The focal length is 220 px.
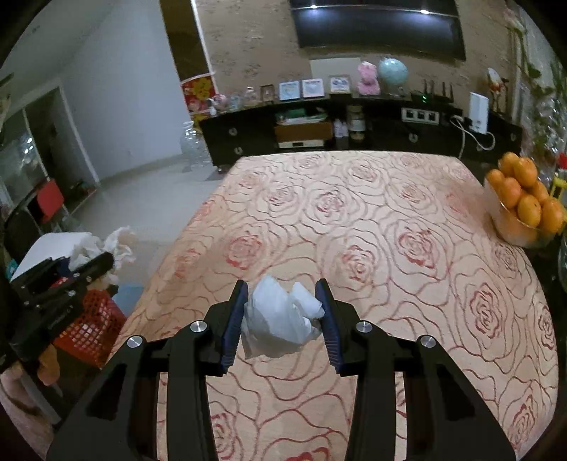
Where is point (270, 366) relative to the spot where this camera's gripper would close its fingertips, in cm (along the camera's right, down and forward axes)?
(-1.3, 10.0, 6.6)

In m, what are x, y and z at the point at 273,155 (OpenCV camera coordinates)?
(-0.025, -0.223, 0.596)

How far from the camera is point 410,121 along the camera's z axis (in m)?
0.946

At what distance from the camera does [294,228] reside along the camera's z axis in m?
0.348

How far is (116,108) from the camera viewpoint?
1.723 metres

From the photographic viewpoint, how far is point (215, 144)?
1.395 metres

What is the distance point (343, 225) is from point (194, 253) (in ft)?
0.814

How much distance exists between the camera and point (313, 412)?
151mm

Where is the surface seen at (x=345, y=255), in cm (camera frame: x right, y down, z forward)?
(8.7, 3.0, 28.8)

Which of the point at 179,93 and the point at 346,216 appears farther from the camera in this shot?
the point at 179,93

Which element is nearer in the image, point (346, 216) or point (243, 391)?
point (243, 391)

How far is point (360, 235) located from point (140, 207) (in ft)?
5.830

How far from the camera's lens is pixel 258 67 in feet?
4.360

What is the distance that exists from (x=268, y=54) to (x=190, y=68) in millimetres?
695

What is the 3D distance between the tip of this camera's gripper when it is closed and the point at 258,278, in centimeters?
16.2

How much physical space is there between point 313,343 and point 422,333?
0.123m

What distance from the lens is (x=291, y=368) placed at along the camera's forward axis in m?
0.191

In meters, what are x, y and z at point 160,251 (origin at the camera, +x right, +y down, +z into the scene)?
(-0.649, 0.094, 1.045)

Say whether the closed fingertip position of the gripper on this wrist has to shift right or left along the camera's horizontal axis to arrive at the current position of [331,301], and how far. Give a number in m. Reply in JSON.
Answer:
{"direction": "right", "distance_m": 0.022}

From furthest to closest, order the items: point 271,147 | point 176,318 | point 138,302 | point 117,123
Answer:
point 117,123, point 271,147, point 138,302, point 176,318

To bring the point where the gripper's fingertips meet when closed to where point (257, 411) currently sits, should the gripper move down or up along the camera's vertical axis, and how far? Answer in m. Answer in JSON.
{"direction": "down", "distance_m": 0.136}

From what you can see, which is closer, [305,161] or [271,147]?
[305,161]

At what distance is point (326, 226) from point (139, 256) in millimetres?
1138

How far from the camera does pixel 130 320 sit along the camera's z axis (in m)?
0.259

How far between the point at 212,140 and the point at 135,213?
33.29 inches

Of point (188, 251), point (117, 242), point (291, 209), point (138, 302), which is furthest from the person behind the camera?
point (291, 209)

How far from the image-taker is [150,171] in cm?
219.8
